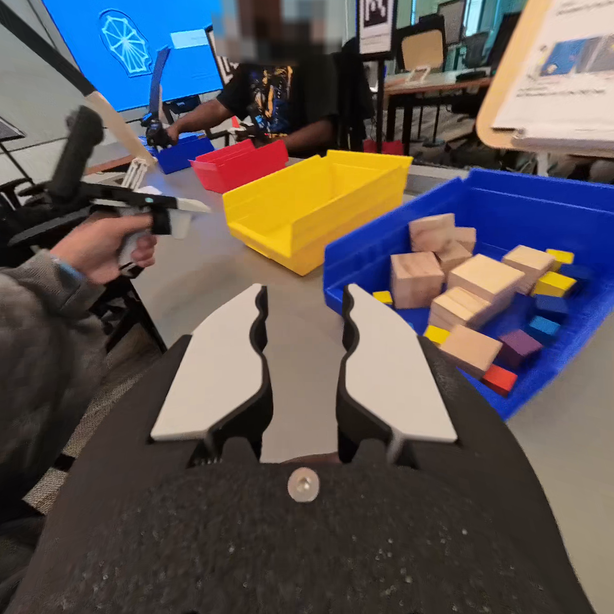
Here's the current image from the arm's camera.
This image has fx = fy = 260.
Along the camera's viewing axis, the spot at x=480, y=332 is 291 millimetres out.
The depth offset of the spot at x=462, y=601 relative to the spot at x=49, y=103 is -3269 millimetres.
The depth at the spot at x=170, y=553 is 41 millimetres.
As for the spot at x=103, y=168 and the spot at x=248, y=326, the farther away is the spot at x=103, y=168.
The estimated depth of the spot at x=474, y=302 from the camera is 271 millimetres.
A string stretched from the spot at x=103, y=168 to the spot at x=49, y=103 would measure 3407 millimetres.
